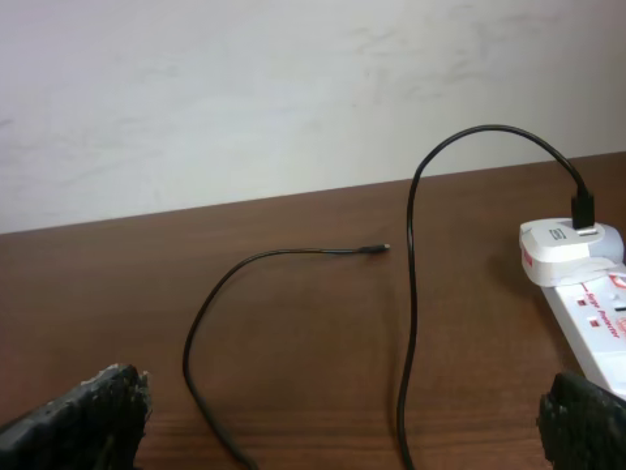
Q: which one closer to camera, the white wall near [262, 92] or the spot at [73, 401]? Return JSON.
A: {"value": "spot at [73, 401]"}
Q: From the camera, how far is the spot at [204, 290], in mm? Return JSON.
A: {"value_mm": 466}
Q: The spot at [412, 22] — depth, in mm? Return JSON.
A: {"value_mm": 512}
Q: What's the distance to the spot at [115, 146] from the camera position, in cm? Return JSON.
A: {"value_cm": 64.0}
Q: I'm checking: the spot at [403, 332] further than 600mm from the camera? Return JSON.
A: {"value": false}
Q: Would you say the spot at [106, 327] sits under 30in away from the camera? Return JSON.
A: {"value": true}
